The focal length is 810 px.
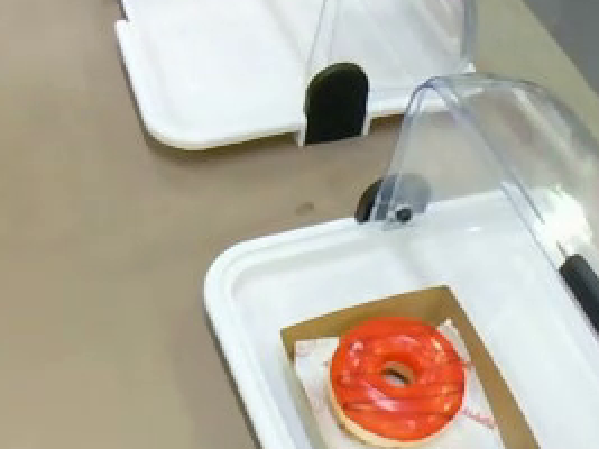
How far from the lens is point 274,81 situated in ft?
2.41

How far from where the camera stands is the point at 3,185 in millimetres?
640

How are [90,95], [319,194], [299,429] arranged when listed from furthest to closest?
[90,95]
[319,194]
[299,429]

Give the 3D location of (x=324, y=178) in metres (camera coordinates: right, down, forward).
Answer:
(0.019, -0.038, 0.669)

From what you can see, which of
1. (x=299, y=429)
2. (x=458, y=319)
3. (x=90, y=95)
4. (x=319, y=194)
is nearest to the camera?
(x=299, y=429)

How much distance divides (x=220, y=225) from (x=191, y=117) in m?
0.11

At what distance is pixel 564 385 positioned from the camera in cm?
55.3

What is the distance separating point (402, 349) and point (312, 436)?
0.08 meters

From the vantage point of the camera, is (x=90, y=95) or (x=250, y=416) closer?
(x=250, y=416)

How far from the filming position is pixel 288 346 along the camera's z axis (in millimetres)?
535

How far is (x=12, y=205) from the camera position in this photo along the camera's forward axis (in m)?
0.63

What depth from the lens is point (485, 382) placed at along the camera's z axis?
0.53 meters

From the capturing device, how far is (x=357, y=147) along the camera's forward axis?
2.290ft

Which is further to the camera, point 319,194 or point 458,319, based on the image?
point 319,194

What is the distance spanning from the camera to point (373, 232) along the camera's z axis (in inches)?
23.73

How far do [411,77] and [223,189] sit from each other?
0.724 ft

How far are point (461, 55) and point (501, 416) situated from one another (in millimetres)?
358

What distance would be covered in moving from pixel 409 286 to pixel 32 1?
0.50 m

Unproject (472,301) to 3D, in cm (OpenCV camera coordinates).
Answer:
(12.8, 5.7, 59.1)

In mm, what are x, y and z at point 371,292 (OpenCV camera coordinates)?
(52, 49, 585)

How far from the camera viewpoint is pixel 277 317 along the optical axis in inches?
22.15

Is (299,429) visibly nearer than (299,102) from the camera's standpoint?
Yes

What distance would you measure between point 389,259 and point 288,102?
7.44 inches
